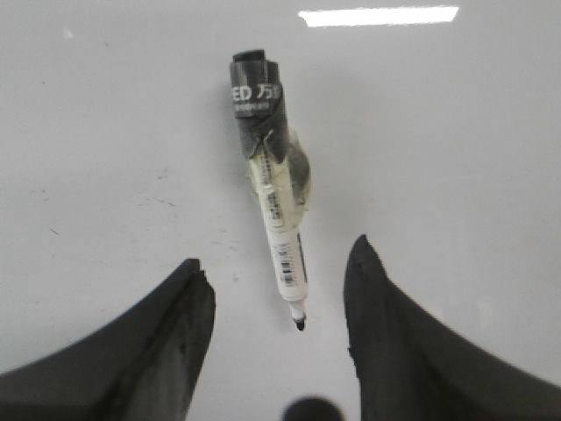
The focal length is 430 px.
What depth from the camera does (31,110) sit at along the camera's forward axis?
0.191 metres

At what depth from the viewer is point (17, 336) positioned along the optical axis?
0.231 meters

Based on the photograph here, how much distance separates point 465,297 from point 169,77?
187mm

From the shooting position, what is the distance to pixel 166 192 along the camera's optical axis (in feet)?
0.676

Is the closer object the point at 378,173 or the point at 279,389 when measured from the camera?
the point at 378,173

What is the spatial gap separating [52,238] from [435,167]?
0.189 m

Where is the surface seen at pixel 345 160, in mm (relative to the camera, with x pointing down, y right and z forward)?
(-14, 31, 204)

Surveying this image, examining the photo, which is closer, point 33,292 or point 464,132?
point 464,132

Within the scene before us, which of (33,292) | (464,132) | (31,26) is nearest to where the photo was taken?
(31,26)

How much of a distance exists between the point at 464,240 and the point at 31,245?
21.6cm

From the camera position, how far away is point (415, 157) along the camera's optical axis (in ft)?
0.671

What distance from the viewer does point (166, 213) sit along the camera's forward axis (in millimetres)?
210

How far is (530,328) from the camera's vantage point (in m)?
0.242

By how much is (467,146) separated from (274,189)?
0.312 ft

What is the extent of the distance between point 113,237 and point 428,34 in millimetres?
173

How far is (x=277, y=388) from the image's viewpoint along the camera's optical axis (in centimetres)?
25.0

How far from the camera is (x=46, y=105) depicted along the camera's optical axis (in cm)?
19.0

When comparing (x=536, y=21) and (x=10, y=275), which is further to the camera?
(x=10, y=275)

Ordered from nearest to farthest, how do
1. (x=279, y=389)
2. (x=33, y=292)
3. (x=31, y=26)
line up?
(x=31, y=26) < (x=33, y=292) < (x=279, y=389)

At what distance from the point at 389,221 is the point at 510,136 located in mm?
68

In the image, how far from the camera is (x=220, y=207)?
0.210 m

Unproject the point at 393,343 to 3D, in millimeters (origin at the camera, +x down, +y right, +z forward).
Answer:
(31, 23, 87)

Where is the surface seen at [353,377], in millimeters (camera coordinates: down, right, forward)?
(107, 42, 249)
